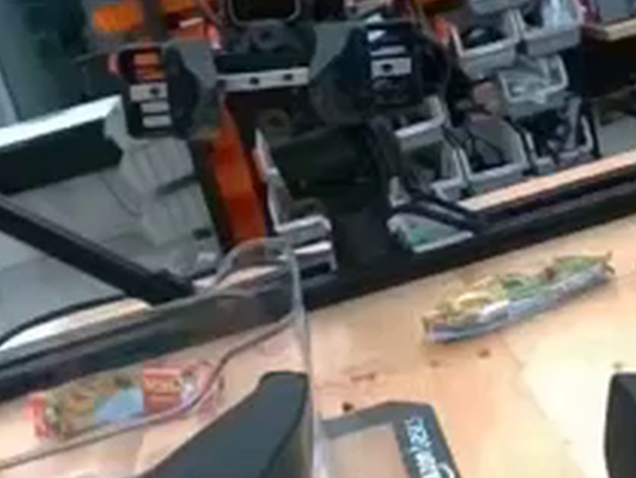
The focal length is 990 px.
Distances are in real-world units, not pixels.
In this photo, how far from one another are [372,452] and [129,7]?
2344mm

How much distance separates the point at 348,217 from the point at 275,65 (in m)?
0.199

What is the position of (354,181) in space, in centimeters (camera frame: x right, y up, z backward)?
(2.9, 4.5, -76.2)

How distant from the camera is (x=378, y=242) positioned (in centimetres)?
77.5

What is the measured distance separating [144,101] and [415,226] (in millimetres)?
287

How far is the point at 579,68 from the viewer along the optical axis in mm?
2344

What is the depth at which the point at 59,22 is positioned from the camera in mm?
5061

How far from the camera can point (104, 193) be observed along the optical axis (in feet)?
15.374

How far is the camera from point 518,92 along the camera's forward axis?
231.8 cm

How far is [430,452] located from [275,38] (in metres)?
0.267

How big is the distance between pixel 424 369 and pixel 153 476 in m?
0.537

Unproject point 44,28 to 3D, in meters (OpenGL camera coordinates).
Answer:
(-1.379, 1.064, -5.058)

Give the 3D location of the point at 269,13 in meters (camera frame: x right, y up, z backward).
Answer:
(-0.029, 0.140, -0.614)

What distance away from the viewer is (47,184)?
14.528 ft

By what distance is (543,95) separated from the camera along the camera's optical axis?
7.551 ft

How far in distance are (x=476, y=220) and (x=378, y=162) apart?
0.096 m

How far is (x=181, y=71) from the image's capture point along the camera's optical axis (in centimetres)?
58.8

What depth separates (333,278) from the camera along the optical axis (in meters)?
0.777
